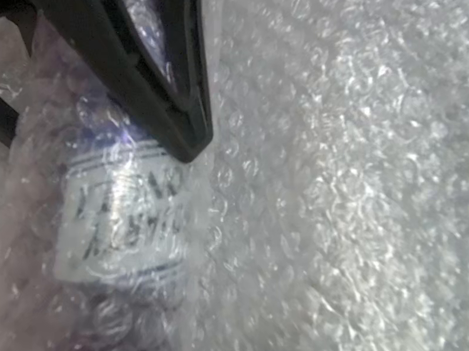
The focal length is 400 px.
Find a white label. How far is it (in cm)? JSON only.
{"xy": [125, 199], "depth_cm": 9.8}
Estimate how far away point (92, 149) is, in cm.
9.9
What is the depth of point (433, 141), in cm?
14.1
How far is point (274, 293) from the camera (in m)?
0.139
